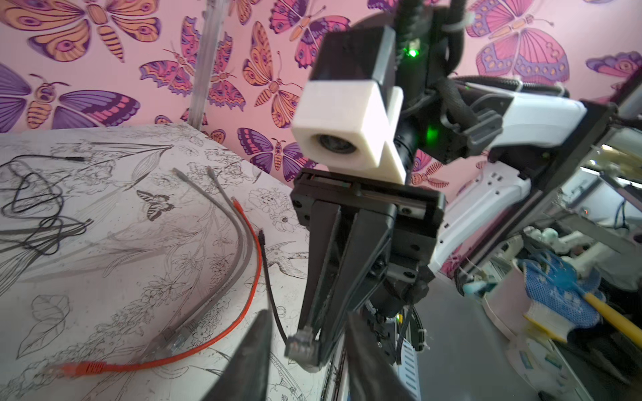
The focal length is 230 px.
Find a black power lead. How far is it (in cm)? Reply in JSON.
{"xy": [261, 236], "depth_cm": 49.8}
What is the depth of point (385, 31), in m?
0.09
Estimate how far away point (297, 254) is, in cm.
50.3
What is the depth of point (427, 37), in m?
0.15
